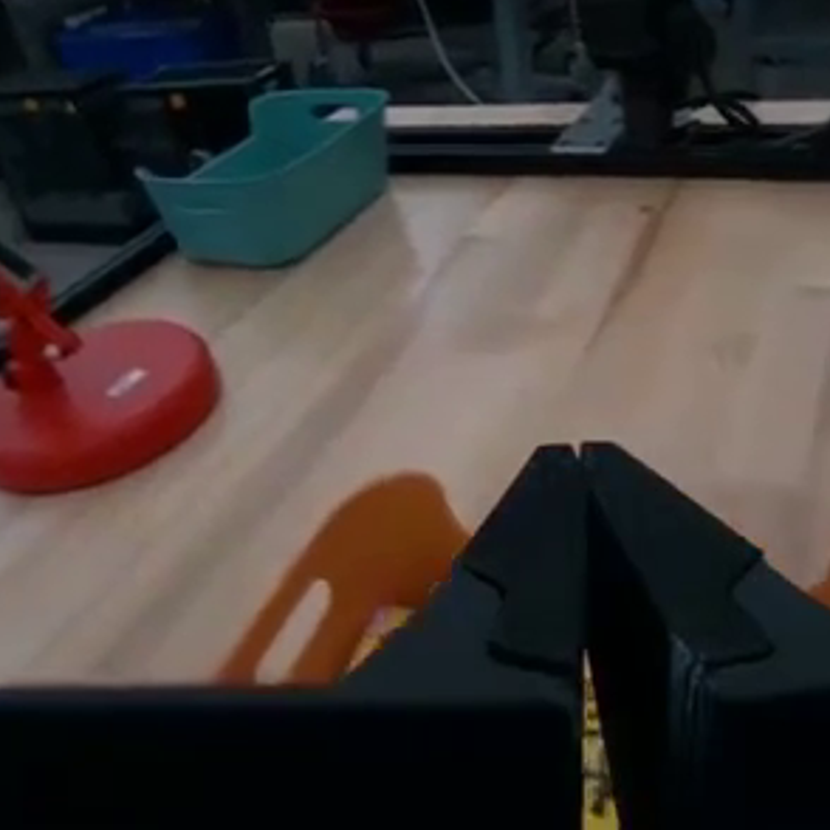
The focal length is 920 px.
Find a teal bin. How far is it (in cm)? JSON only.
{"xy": [278, 193], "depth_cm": 68.3}
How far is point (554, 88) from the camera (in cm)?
321.6
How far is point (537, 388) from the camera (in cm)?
52.2
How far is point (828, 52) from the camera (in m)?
2.760
